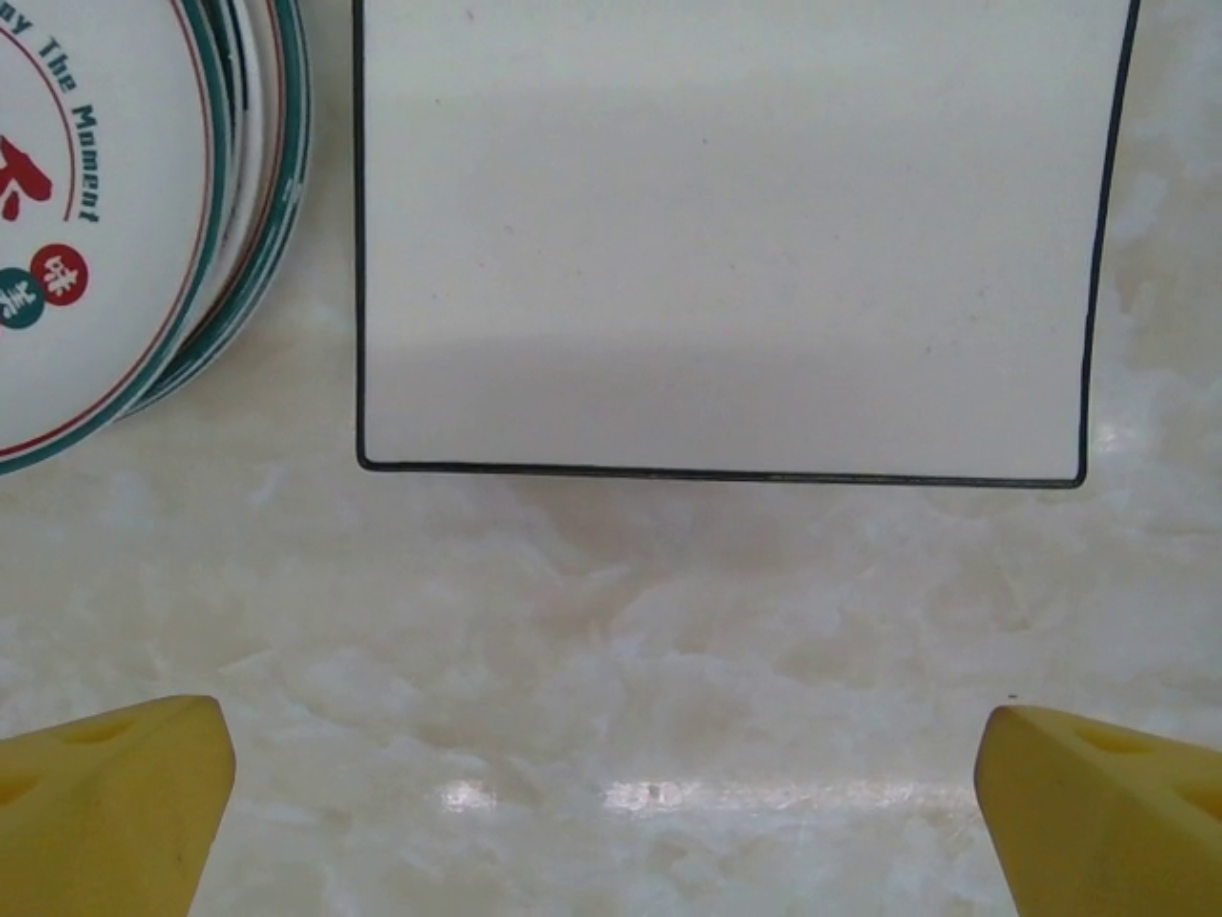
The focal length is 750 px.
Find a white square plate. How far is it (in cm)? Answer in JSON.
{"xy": [680, 237], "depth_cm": 23.3}
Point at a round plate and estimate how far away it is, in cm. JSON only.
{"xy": [111, 170], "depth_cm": 20.0}
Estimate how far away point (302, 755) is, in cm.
26.7
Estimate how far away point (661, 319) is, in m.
0.237
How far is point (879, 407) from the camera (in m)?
0.240
